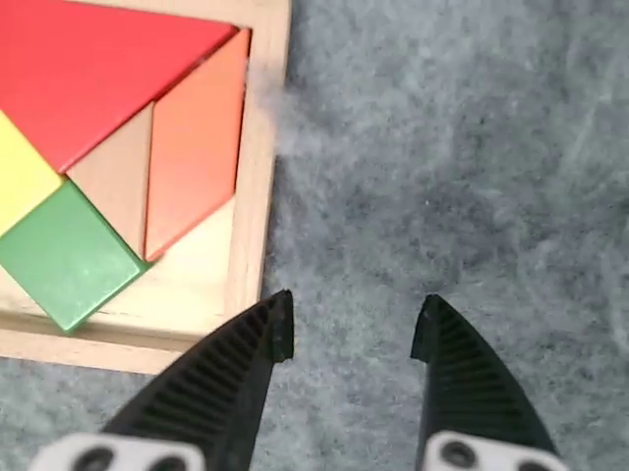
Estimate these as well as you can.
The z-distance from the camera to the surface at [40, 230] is 14.9 centimetres.
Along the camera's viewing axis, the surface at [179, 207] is 14.9 centimetres out.
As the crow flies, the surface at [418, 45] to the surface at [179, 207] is 9.3 centimetres.
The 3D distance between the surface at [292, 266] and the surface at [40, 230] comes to 8.5 centimetres.
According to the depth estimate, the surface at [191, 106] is 14.2 centimetres from the camera.
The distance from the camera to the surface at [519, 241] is 15.1 centimetres.
